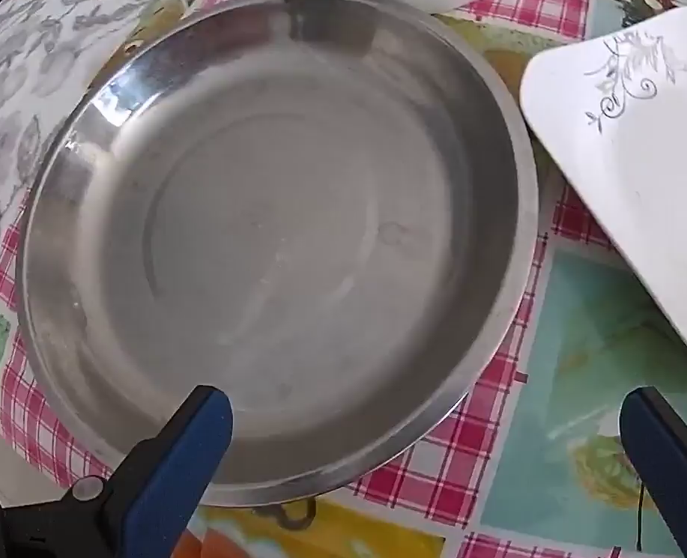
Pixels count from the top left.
1. What is the distance between the camera and the spot at <139, 159> in centimeters? A rough figure will do.
23
2. Could you estimate how far the spot at <316, 195> is from the camera in centimeters? A rough figure will do.
20
3. The spot at <601, 173> — depth in centimeters? A rough figure will do.
17
4. camera to the spot at <103, 67> distance pls
In centimeters, please. A rough figure will do.
26
5. quick q: the spot at <577, 470> under 8.6 centimeters from the cam? Answer yes or no.
No
6. Between the spot at <504, 44> and the spot at <461, 112>, which is at greater depth?
spot at <504, 44>
